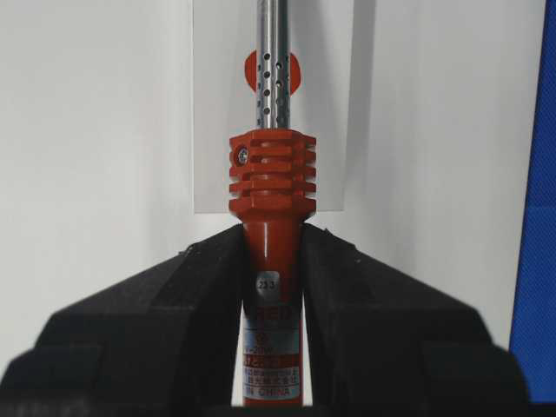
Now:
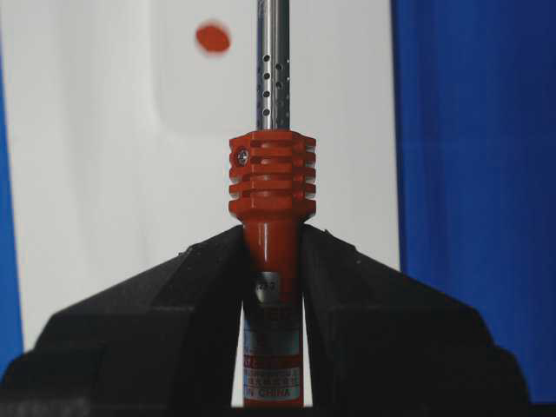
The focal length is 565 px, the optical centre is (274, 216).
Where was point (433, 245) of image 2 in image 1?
[550, 347]
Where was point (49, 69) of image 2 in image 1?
[20, 108]
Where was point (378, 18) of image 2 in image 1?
[517, 30]
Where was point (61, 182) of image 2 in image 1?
[41, 271]
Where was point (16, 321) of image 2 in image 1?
out of view
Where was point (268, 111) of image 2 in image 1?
moved
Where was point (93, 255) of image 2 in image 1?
hidden
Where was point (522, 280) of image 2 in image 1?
out of view
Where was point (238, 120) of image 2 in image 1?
hidden
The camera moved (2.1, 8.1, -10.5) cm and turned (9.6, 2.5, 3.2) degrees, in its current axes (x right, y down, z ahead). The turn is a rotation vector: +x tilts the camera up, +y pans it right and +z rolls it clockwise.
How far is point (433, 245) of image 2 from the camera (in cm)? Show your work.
Match in image 1: (550, 347)
Lens distortion: small
Corrected for the turn = (550, 347) rotated by (-9.6, -2.5, -3.2) degrees = (543, 432)
Shift in y = 432 − 245 = 187 px
Pixels from centre = 432 − 216 = 216 px
Depth = (focal length × move down − pixels from centre × move ahead) / shift = (565 × 8.1 − 216 × (-10.5)) / 187 = (4576.5 − (-2268)) / 187 = 6844.5 / 187 = 36.6 cm
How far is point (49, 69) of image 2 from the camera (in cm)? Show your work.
Match in image 1: (20, 108)
Lens distortion: small
Corrected for the turn = (20, 108) rotated by (-9.6, -2.5, -3.2) degrees = (-9, 218)
Shift in y = 218 − 69 = 149 px
Pixels from centre = 218 − 216 = 2 px
Depth = (focal length × move down − pixels from centre × move ahead) / shift = (565 × 8.1 − 2 × (-10.5)) / 149 = (4576.5 − (-21)) / 149 = 4597.5 / 149 = 30.9 cm
